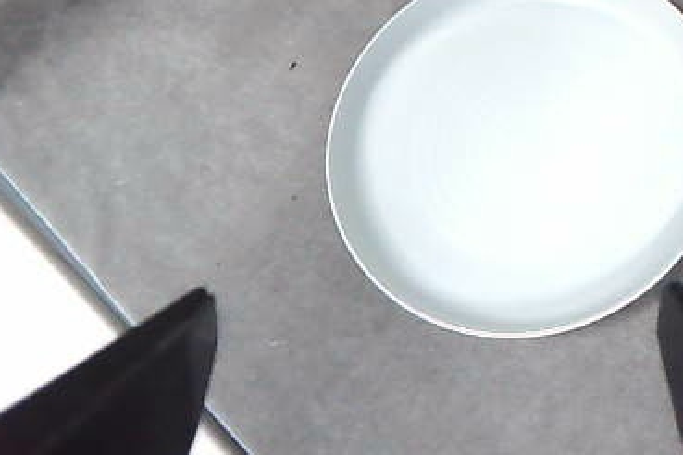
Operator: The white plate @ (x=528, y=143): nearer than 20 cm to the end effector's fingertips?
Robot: no
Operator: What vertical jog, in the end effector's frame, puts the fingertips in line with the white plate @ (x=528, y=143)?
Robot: down: 8.3 cm
